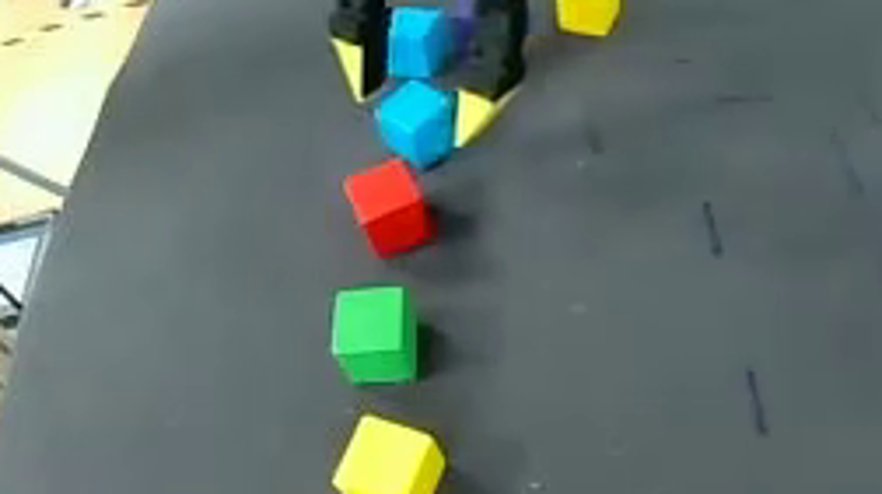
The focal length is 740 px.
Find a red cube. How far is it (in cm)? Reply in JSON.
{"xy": [383, 194], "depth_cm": 34.0}
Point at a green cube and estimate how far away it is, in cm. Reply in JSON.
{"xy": [376, 317], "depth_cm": 30.3}
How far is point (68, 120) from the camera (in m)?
1.65
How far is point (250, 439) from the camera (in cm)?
31.2
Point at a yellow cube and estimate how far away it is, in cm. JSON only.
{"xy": [390, 471], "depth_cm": 26.5}
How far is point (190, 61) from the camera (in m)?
0.47
